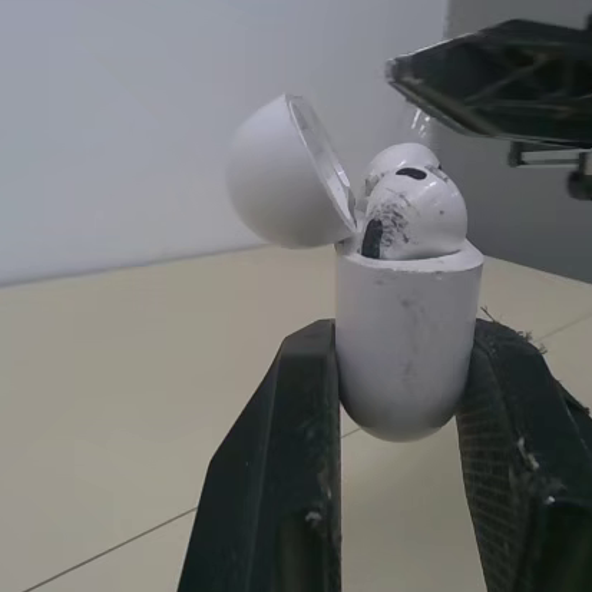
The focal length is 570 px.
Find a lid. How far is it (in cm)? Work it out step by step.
Position in the image: (290, 195)
Edge pixels: (253, 115), (316, 246)
Apparent size = sqrt((316 - 253)**2 + (246 - 115)**2) = 145 px
True size ~ 1.9 cm
Depth = focal length * true size / apparent size = 570 * 1.9 / 145 = 7.5 cm
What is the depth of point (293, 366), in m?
0.08
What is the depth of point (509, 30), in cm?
12.4
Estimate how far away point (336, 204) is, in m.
0.07
